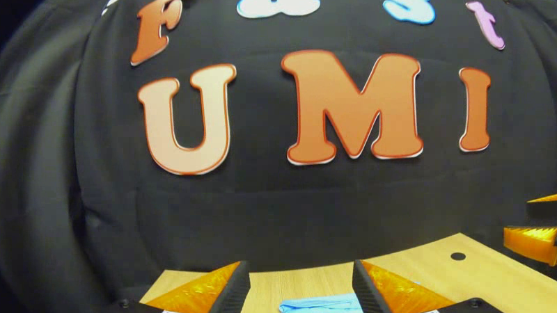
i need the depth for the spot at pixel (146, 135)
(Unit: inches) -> Approximately 23.2 in.
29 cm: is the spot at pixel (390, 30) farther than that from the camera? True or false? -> true
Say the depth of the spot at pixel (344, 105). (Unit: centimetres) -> Roughly 52.8 cm from the viewpoint.
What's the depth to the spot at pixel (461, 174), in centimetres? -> Close to 55.5 cm.
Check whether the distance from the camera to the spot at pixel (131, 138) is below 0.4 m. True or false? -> false
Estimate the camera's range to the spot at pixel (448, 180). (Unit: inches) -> Roughly 22.1 in.
